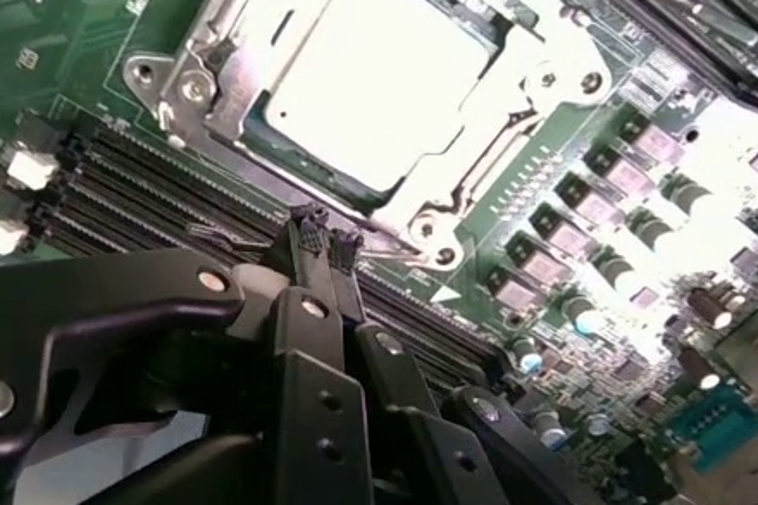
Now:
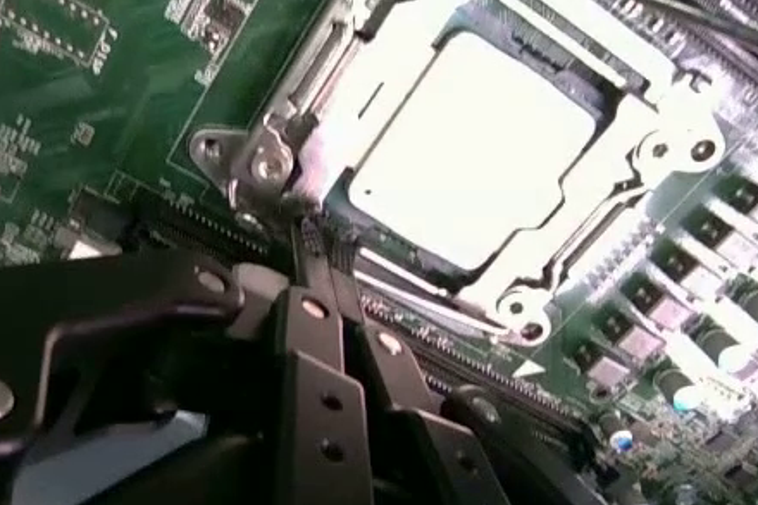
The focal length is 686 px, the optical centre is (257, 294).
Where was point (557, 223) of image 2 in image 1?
[459, 149]
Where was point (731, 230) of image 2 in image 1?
[620, 159]
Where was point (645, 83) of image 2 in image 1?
[535, 18]
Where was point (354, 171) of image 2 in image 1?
[269, 94]
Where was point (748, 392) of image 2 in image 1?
[651, 321]
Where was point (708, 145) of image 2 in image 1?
[597, 78]
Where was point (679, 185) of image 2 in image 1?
[572, 116]
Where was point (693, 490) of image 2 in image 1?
[606, 419]
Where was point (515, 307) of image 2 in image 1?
[426, 229]
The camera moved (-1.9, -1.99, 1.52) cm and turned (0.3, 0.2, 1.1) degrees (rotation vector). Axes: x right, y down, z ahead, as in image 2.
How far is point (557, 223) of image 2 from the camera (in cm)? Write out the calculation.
Same point in image 1: (459, 149)
Lens distortion: small
With the camera's turn undone = (459, 149) rotated by (-0.3, -0.2, -1.1) degrees = (453, 149)
Disparity in x = 453 − 557 = -104 px
Pixels from centre = 453 − 257 = 196 px
Depth = (focal length × move right − pixels from centre × move ahead) ÷ disparity = (686 × (-1.9) − 196 × 1.52) ÷ (-104) = (-1303.4 − 297.92) ÷ (-104) = -1601.32 ÷ (-104) = 15.4 cm
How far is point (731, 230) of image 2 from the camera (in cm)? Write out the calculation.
Same point in image 1: (620, 159)
Lens distortion: small
With the camera's turn undone = (620, 159) rotated by (-0.3, -0.2, -1.1) degrees = (614, 156)
Disparity in x = 614 − 731 = -117 px
Pixels from centre = 614 − 257 = 357 px
Depth = (focal length × move right − pixels from centre × move ahead) ÷ disparity = (686 × (-1.9) − 357 × 1.52) ÷ (-117) = (-1303.4 − 542.64) ÷ (-117) = -1846.04 ÷ (-117) = 15.8 cm
